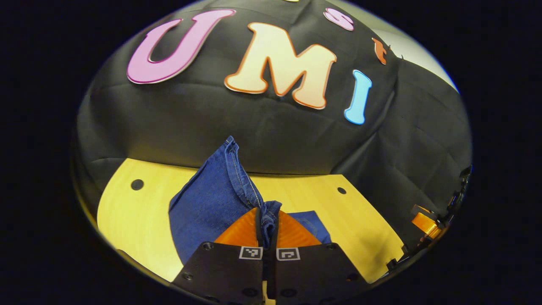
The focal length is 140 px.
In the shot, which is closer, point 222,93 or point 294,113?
point 222,93

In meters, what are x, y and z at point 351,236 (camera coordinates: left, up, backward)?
(-0.271, -0.312, -0.318)

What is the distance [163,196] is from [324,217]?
529 millimetres

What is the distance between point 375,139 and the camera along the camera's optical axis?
62.3cm

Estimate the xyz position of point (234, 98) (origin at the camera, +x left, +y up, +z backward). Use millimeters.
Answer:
(97, 172, -322)

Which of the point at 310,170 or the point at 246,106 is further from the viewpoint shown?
the point at 310,170

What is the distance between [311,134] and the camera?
479 millimetres

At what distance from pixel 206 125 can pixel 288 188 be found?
1.269ft

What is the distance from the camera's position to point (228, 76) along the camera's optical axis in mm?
276

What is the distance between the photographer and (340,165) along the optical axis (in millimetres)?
685

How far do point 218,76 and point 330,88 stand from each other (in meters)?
0.365

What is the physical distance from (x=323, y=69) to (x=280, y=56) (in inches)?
6.19

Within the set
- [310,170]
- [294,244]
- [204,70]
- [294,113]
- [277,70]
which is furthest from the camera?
[310,170]

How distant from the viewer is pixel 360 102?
455mm

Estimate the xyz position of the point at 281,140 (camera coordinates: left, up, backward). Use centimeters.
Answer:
(-3.6, 5.7, -45.8)

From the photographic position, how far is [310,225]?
34.1 centimetres

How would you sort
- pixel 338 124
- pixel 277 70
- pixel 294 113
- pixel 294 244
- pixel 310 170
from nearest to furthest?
pixel 294 244, pixel 277 70, pixel 294 113, pixel 338 124, pixel 310 170

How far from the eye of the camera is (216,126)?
1.171 feet

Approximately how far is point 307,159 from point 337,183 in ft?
0.818

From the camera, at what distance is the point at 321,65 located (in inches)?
12.88

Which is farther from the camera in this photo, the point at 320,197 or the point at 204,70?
the point at 320,197

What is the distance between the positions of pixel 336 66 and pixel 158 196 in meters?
0.756

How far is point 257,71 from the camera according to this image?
293 mm
